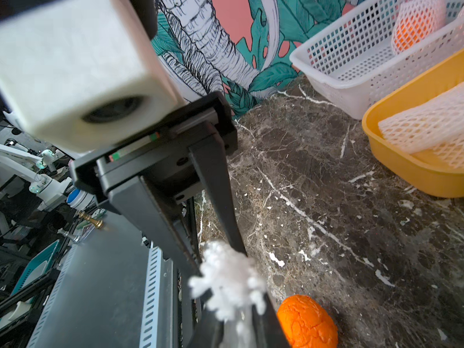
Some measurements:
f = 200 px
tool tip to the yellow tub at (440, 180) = 26.7 centimeters
